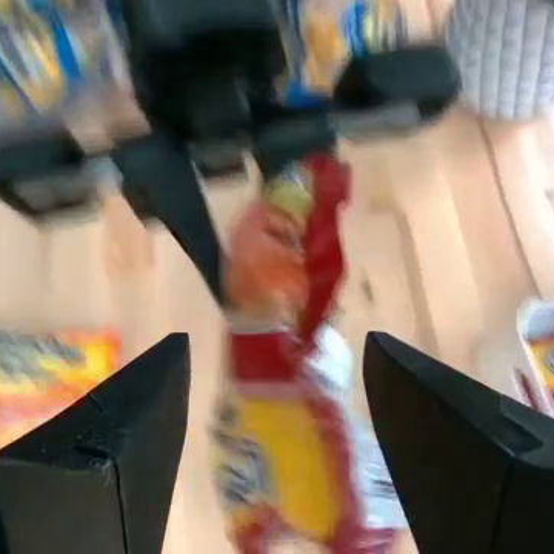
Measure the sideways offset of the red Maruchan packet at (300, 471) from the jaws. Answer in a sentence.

It's 7 millimetres right.

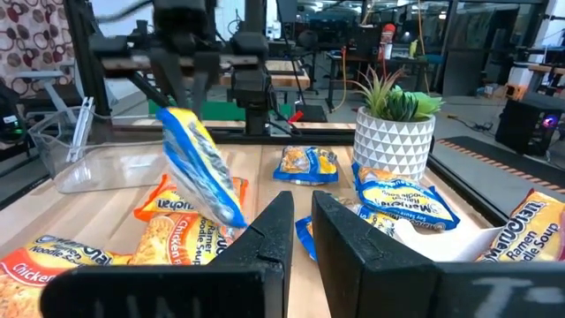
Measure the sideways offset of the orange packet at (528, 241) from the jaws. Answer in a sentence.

It's 236 millimetres right.

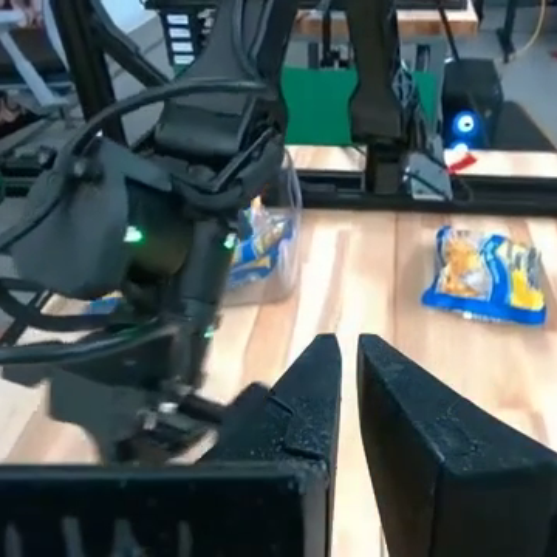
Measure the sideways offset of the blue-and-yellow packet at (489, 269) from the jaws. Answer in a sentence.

It's 167 millimetres right.

